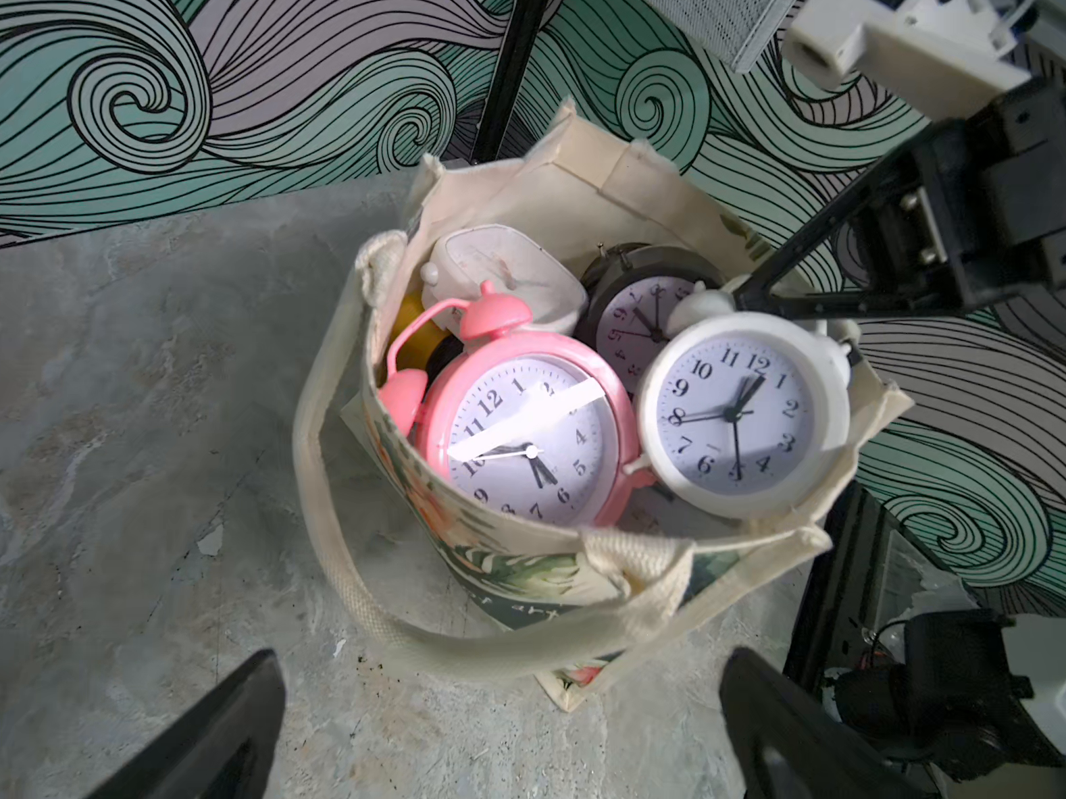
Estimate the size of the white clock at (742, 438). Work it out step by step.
Actual size ≈ 9.1 cm
Opposite edges: (741, 517), (744, 313)
Size in pixels = √((744 − 741)² + (517 − 313)²) = 204 px
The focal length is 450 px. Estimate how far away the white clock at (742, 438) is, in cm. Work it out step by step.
Depth = focal length × actual size / size in pixels = 450 × 9.1 / 204 = 20.1 cm
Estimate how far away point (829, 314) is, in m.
0.206
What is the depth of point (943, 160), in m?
0.170
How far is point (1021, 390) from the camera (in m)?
0.480
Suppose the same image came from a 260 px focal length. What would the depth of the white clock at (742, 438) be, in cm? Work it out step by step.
Depth = focal length × actual size / size in pixels = 260 × 9.1 / 204 = 11.6 cm
